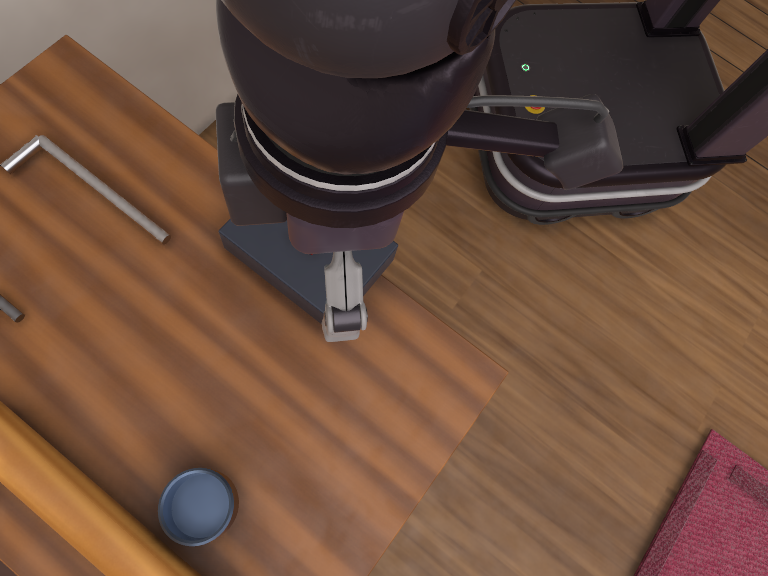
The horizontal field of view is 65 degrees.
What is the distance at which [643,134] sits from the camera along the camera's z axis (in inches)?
52.49

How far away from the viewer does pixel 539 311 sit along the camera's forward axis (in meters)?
1.460

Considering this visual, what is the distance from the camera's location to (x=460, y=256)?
1483 millimetres

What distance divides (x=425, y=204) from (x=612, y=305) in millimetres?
531

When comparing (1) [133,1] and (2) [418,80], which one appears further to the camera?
(1) [133,1]

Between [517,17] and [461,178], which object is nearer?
[517,17]

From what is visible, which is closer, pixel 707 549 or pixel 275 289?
pixel 275 289

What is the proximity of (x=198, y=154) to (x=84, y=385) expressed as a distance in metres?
0.256

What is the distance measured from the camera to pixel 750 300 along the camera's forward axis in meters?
1.538

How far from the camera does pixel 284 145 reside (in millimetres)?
167

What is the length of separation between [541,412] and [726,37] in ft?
4.361

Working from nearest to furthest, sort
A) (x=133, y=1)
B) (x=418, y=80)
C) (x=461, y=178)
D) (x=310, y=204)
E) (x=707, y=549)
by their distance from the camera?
(x=418, y=80) < (x=310, y=204) < (x=133, y=1) < (x=707, y=549) < (x=461, y=178)

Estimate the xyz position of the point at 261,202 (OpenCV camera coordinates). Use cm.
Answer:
(-4.3, -3.0, 21.0)

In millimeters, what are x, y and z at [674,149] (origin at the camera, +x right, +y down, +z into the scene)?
(647, -308, 1330)

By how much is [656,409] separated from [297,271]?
116.5cm

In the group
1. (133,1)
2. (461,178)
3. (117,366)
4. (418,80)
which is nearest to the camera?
(418,80)

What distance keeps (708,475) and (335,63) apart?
1518mm

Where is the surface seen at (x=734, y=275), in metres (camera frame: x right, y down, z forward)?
(0.913, -0.033, 1.557)

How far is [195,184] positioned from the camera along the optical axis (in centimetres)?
61.6

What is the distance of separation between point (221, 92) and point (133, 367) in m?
1.087

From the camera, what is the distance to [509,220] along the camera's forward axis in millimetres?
1532

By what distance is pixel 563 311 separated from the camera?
146.8cm

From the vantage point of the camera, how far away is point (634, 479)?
1.355 m
